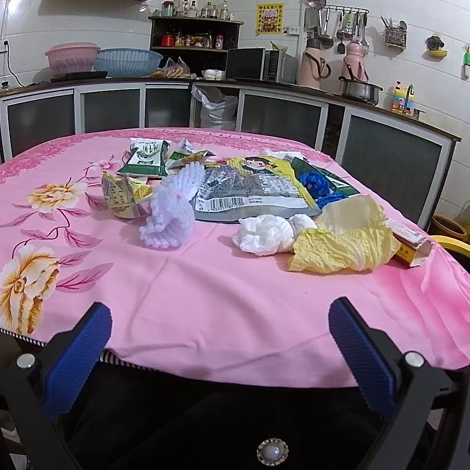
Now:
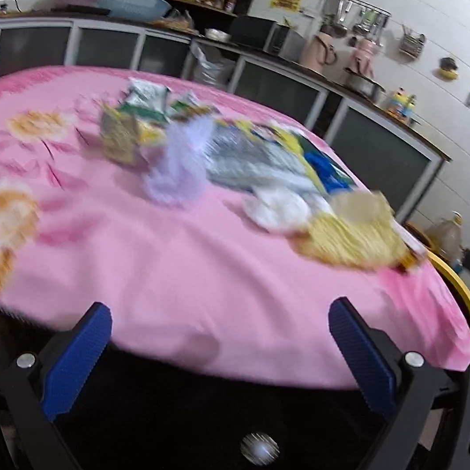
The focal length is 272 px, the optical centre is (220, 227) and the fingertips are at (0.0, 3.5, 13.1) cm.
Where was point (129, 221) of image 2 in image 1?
[132, 266]
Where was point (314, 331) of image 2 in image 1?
[299, 338]
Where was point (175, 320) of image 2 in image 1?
[168, 338]
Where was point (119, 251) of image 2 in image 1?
[123, 290]
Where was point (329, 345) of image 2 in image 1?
[316, 349]
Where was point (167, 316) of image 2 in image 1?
[161, 335]
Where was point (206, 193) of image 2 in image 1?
[197, 232]
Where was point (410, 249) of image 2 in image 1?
[409, 243]
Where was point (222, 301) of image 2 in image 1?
[209, 320]
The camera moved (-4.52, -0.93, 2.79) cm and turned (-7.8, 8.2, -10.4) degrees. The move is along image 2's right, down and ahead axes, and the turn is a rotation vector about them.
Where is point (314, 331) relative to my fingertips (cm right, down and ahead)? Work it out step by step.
Match in image 1: (299, 338)
Lens distortion: large, but it mostly cancels out here
Corrected for the turn = (299, 338) rotated by (7.8, -8.2, 10.4) degrees = (239, 303)
Shift in x = 239 - 314 = -75 px
Pixels from centre = 239 - 220 = 19 px
Depth = (focal length * move right - pixels from centre * move ahead) / shift = (272 * (-4.52) - 19 * 2.79) / (-75) = (-1229.44 - 53.01) / (-75) = -1282.45 / (-75) = 17.1 cm
Right of the camera: about 6.5 cm
Down from the camera: about 7.2 cm
Offset = (right, down, depth) - fingertips = (6.5, 7.2, 17.1) - (0.0, 3.5, 13.1) = (6.5, 3.7, 4.0) cm
Between the fingers? no
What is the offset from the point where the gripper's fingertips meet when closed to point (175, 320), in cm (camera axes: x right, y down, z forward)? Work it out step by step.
Match in image 1: (168, 338)
Lens distortion: small
Corrected for the turn = (168, 338) rotated by (7.8, -8.2, 10.4) degrees = (113, 286)
Shift in x = 113 - 175 = -62 px
Pixels from centre = 113 - 220 = -107 px
Depth = (focal length * move right - pixels from centre * move ahead) / shift = (272 * (-4.52) - (-107) * 2.79) / (-62) = (-1229.44 - (-298.53)) / (-62) = -930.91 / (-62) = 15.0 cm
Right of the camera: about -2.6 cm
Down from the camera: about 5.4 cm
Offset = (right, down, depth) - fingertips = (-2.6, 5.4, 15.0) - (0.0, 3.5, 13.1) = (-2.6, 1.9, 1.9) cm
Between the fingers? no
